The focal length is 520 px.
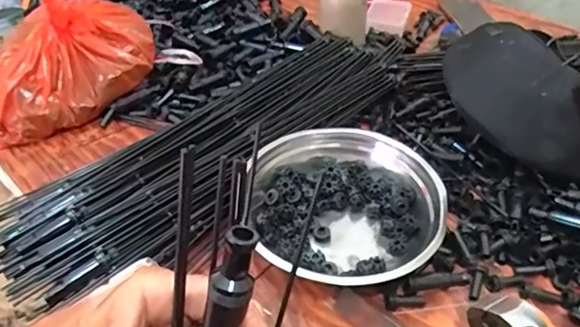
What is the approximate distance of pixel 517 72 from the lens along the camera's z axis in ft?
2.047

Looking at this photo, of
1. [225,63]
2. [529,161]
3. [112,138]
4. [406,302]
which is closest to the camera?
[406,302]

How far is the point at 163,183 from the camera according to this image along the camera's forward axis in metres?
0.587

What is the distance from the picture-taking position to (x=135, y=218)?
56.6 centimetres

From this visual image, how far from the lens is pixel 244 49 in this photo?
2.821ft

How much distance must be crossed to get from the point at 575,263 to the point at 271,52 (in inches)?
21.21

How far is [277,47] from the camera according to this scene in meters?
0.868

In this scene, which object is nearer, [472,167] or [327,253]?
[327,253]

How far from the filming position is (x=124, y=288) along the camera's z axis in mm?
256

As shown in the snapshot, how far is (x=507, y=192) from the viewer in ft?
2.032

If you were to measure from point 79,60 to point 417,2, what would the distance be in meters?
0.677

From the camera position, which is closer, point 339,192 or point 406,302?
point 406,302

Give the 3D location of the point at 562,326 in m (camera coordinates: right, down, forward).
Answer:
(0.267, 0.160, 0.509)

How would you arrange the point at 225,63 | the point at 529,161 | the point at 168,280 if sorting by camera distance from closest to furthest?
the point at 168,280 < the point at 529,161 < the point at 225,63

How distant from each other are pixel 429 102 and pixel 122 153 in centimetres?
42.8

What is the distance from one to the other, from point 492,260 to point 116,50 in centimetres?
58.2

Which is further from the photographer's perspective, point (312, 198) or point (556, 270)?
point (312, 198)

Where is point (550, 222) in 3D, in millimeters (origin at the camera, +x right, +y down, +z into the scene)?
(283, 64, 566)

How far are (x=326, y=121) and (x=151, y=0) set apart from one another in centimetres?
53.6

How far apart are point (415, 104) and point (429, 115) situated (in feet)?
0.110

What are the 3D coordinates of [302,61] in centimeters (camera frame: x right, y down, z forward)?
(1.8, -15.1, 77.0)

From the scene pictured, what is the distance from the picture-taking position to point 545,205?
1.954 ft

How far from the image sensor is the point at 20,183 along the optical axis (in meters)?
0.685
